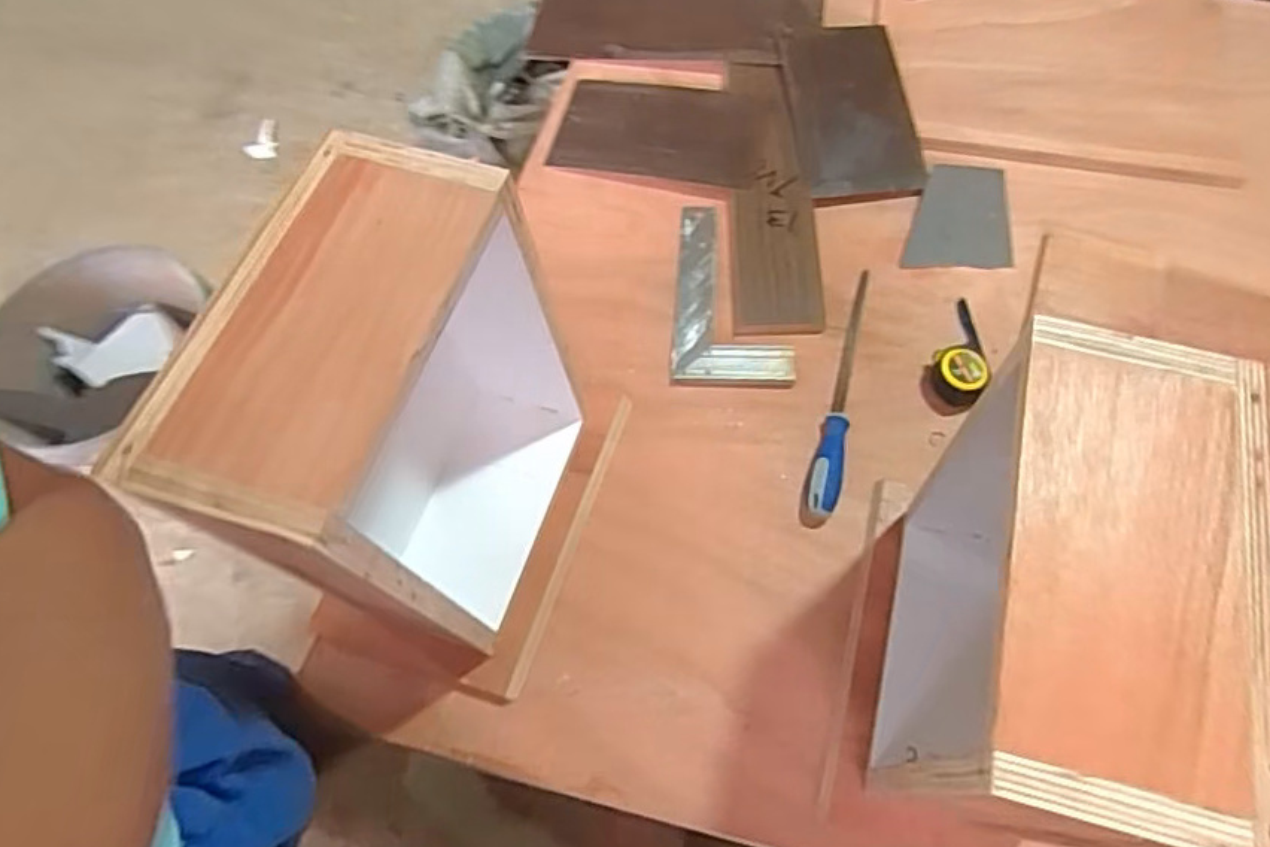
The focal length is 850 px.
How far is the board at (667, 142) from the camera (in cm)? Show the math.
Endpoints: (556, 130), (761, 160)
Physical size ≈ 28.0 cm
Apparent size = √((761 − 556)² + (160 − 130)²) = 207 px
Depth = focal length × physical size ÷ apparent size = 850 × 28.0 ÷ 207 = 115.0 cm
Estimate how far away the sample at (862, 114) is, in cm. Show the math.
Endpoints: (841, 26), (870, 201)
Physical size ≈ 23.5 cm
Apparent size = √((870 − 841)² + (201 − 26)²) = 177 px
Depth = focal length × physical size ÷ apparent size = 850 × 23.5 ÷ 177 = 112.9 cm
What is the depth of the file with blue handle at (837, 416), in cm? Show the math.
Endpoints: (870, 274), (814, 526)
Physical size ≈ 28.6 cm
Apparent size = √((870 − 814)² + (526 − 274)²) = 258 px
Depth = focal length × physical size ÷ apparent size = 850 × 28.6 ÷ 258 = 94.2 cm
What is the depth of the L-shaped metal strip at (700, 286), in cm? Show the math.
Endpoints: (712, 206), (712, 387)
Physical size ≈ 21.6 cm
Apparent size = 387 − 206 = 181 px
Depth = focal length × physical size ÷ apparent size = 850 × 21.6 ÷ 181 = 101.4 cm
